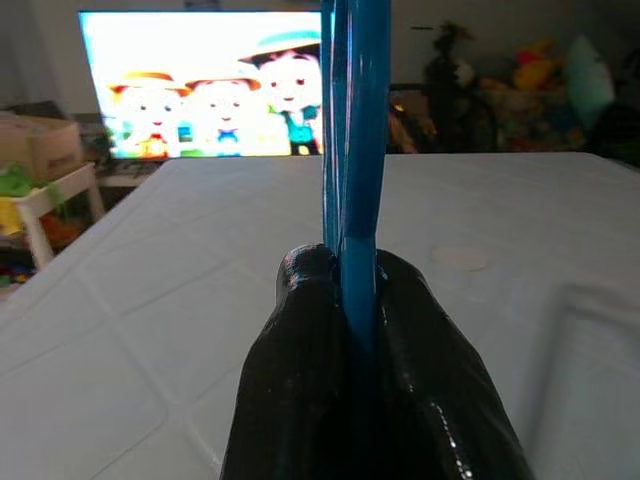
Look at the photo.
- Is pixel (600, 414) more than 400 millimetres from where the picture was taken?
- No
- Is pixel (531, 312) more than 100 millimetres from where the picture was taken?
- Yes
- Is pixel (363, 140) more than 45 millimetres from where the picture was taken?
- Yes
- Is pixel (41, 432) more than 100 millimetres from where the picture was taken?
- Yes
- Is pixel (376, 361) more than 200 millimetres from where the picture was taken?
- No
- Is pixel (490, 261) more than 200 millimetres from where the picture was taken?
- Yes
